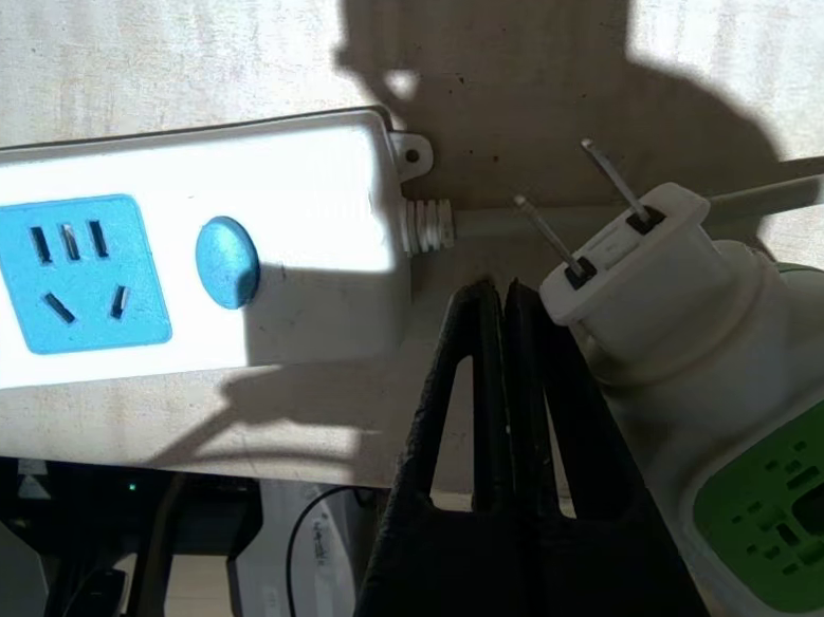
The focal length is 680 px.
If a marble started at the power strip and rolled straight toward the right edge of the photo, would it cross the photo's centre line?
yes
Suppose two copies of the power strip slid sideways at the same speed in opposite directions. Which way, right or left, is the one that exits the photo first going?
left
